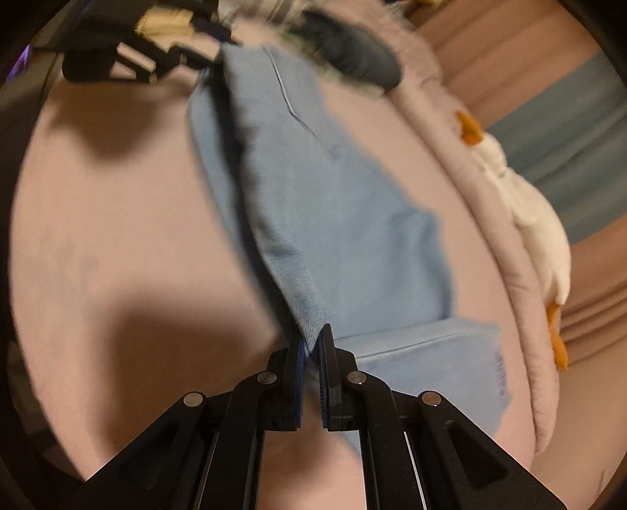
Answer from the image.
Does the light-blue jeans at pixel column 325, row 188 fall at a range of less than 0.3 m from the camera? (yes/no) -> yes
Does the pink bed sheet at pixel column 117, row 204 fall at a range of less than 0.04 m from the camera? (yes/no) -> no
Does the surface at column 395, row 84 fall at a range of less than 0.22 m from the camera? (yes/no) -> no
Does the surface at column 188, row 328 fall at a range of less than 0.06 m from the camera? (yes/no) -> no
